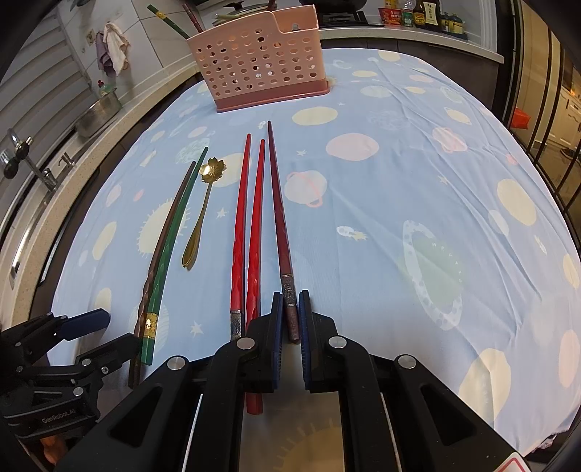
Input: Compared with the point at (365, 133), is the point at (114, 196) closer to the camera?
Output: no
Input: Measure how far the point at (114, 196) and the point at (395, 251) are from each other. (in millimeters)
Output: ~366mm
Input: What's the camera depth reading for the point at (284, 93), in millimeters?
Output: ~278mm
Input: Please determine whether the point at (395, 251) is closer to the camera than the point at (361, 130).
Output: yes
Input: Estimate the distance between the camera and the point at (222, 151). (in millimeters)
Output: ~233mm
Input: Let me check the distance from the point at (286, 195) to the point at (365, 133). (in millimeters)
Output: ~109mm
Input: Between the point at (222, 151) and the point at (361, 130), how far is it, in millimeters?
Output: ~154mm
